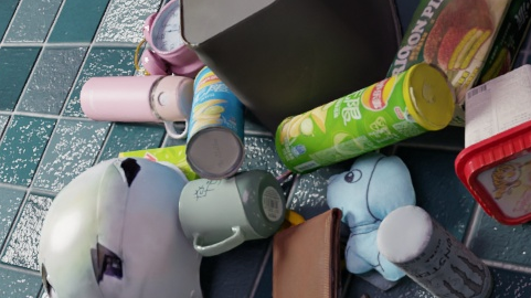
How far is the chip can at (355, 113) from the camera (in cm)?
111.9
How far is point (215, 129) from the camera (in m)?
1.21
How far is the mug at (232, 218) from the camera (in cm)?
119.3
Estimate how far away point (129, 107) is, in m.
1.40
